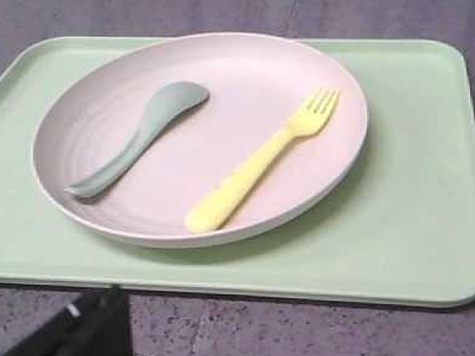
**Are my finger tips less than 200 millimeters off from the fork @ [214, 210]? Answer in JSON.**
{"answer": false}

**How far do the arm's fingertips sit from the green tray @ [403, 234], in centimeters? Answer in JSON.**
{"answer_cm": 25.3}

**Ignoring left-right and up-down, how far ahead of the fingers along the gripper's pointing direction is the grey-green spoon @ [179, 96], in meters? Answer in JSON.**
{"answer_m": 0.350}

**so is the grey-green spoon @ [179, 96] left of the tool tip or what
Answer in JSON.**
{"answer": true}

